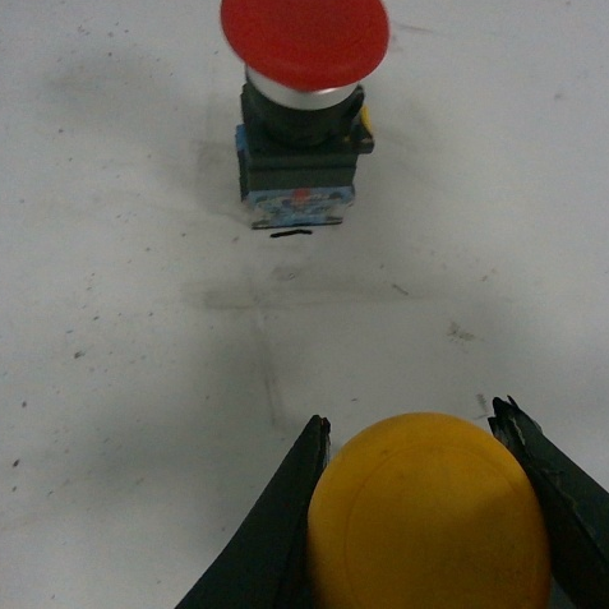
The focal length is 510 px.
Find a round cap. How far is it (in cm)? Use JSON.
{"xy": [425, 518], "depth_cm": 7.2}
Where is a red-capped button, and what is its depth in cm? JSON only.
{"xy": [313, 44], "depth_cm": 11.3}
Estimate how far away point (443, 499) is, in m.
0.073
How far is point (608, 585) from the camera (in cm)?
6.8
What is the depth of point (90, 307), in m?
0.159
